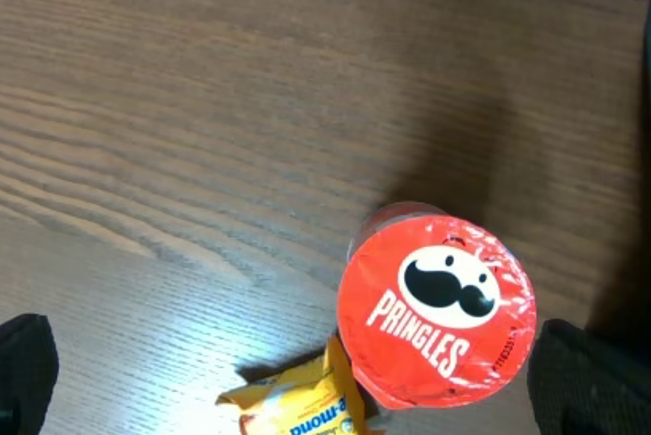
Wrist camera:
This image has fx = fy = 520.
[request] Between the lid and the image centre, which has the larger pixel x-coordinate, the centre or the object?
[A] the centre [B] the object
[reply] [B]
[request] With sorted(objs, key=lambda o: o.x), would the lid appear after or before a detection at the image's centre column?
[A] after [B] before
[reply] [A]
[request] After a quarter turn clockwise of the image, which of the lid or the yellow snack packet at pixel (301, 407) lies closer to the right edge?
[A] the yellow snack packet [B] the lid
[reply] [B]
